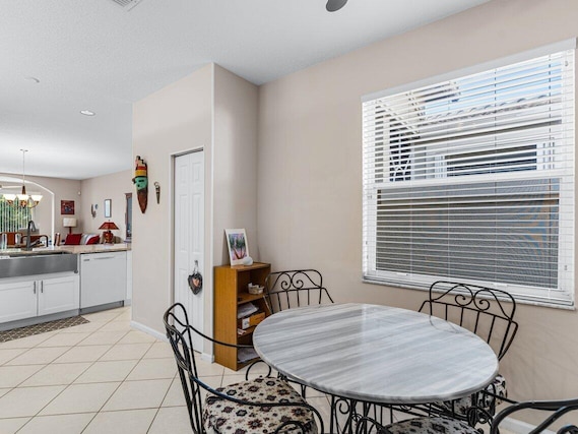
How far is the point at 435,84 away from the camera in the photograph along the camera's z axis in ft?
7.19

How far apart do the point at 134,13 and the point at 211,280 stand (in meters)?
2.13

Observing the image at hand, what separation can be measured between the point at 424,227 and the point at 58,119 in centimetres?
483

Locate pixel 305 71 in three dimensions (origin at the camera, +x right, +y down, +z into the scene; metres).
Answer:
(0.16, -1.38, 2.90)

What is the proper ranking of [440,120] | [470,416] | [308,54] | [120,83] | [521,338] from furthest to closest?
[120,83], [308,54], [440,120], [521,338], [470,416]

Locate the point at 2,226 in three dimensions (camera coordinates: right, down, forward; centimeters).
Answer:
(-783, 25, 850)

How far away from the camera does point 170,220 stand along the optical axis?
127 inches

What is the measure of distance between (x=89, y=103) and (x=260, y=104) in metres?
2.14

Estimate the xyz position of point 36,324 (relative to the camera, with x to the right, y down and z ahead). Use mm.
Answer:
(-3168, 1350, 3889)

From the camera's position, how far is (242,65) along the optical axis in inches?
112

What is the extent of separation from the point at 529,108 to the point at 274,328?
6.53 ft

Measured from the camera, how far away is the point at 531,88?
1847 millimetres

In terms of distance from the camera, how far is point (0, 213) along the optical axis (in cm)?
848

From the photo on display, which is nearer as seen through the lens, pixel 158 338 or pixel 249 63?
pixel 249 63

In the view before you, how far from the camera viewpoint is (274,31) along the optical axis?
7.74ft

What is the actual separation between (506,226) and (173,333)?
2012 mm

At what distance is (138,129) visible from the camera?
3.65 m

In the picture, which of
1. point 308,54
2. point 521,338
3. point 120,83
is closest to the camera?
point 521,338

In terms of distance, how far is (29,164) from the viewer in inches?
282

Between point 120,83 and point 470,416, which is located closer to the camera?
point 470,416

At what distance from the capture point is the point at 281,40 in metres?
2.47

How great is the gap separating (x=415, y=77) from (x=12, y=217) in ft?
35.7

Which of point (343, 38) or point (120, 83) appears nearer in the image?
point (343, 38)
